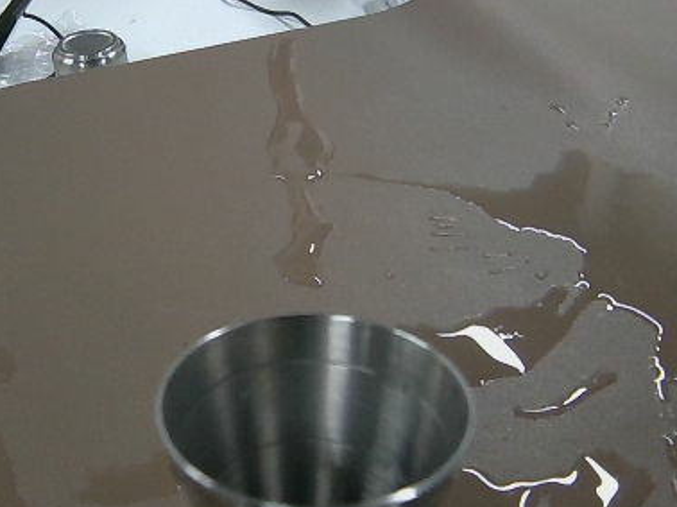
Pixel (106, 20) is at a depth of 76.5cm.
Pixel (328, 77) is at a depth of 46.1cm.
The range from the camera to pixel (565, 47) is 48.2cm.
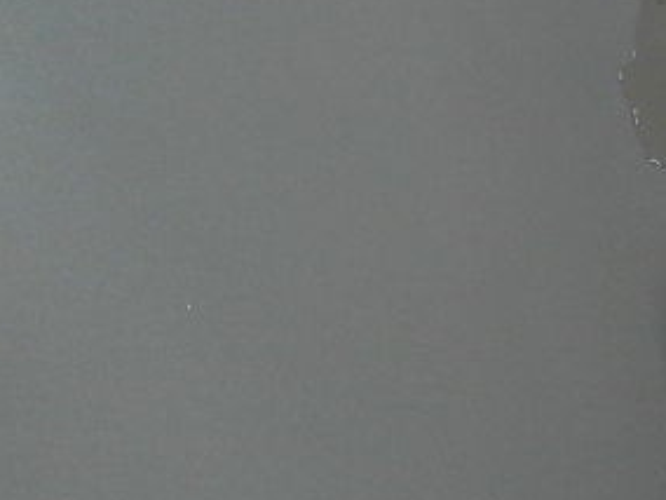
Pixel (268, 332) is at a depth of 48.6cm.
Pixel (435, 463) is at a depth of 46.5cm.
The range from the camera to pixel (664, 264) is 45.7cm.
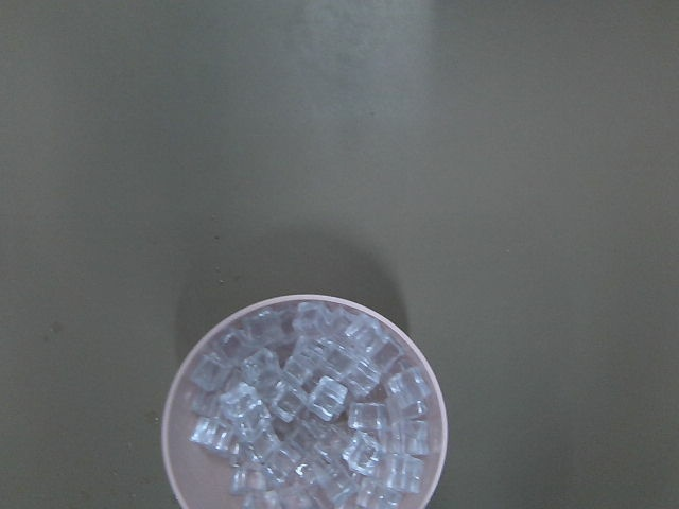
Pixel (469, 204) is at a depth of 43.5cm.
Pixel (227, 147) is at a depth of 42.7cm.
The range from the camera to pixel (434, 347) is 44.0cm.
